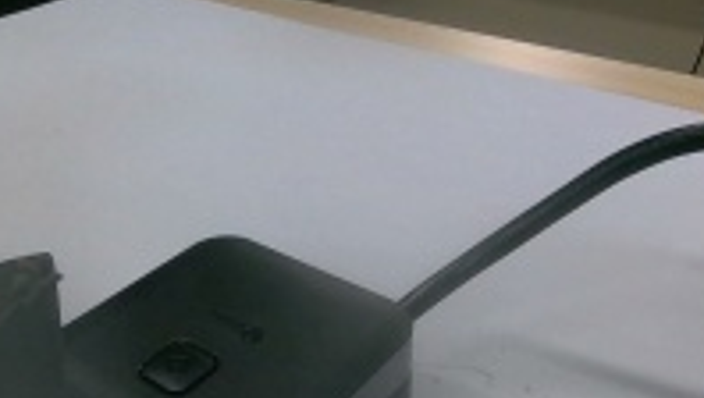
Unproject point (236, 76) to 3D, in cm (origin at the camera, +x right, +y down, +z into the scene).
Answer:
(-6.3, -6.6, 42.3)

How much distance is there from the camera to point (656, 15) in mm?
1401

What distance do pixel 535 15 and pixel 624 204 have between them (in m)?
1.29

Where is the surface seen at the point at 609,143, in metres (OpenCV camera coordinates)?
(0.111, -0.023, 0.343)

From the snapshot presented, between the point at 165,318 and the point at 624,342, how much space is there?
14.3 centimetres

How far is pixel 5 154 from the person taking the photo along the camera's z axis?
350mm

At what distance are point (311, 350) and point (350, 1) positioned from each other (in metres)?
1.65

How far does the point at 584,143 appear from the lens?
0.34 m

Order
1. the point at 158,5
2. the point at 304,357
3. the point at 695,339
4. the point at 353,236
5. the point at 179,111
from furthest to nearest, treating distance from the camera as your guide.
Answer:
the point at 158,5 > the point at 179,111 > the point at 353,236 > the point at 695,339 > the point at 304,357

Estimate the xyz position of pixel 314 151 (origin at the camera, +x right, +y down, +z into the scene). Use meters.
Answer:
(-0.017, -0.021, 0.346)

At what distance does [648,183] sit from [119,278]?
0.684 feet

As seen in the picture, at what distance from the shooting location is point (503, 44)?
0.52 metres

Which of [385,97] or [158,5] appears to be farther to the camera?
[158,5]

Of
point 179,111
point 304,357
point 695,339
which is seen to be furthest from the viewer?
point 179,111

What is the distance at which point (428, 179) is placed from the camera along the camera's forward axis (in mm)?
320

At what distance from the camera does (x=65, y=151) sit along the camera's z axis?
1.159 feet

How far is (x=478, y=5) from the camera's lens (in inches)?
61.88

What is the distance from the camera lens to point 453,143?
34.7cm

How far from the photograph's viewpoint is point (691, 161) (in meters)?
0.33

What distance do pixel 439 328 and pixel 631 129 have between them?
167 millimetres

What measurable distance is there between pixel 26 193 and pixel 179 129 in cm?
8.0

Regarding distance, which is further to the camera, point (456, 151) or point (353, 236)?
point (456, 151)

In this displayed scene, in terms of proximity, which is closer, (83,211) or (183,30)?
(83,211)
